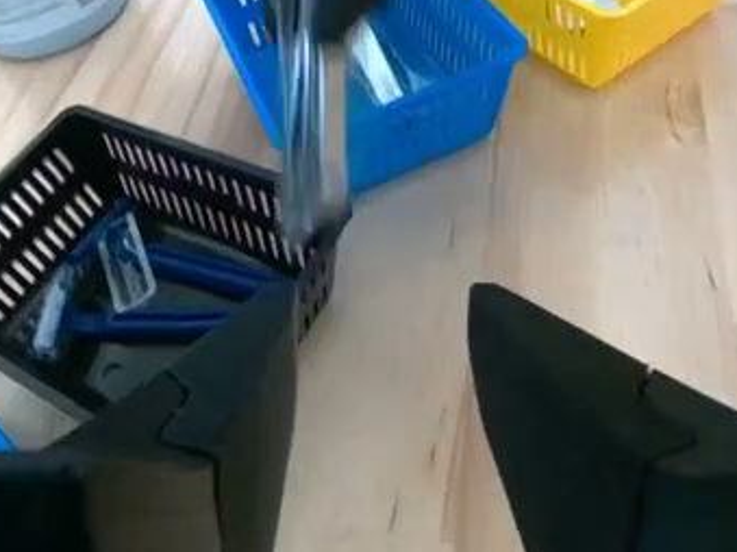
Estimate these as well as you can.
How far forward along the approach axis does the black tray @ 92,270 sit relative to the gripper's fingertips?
Looks like 7.4 inches.

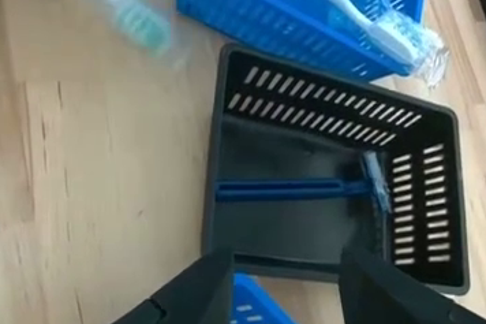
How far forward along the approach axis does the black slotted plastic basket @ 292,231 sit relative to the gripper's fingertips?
Looks like 5.7 inches.

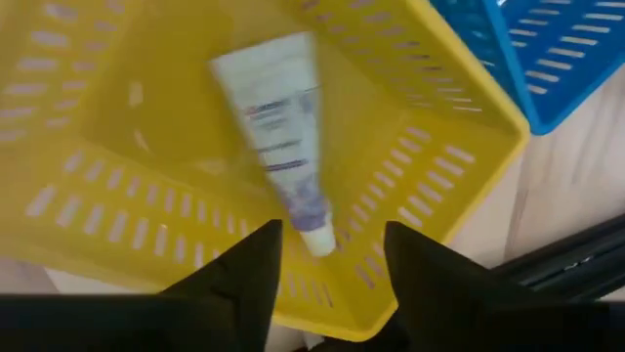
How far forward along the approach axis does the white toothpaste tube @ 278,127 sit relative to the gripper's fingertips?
Looks like 1.1 inches.

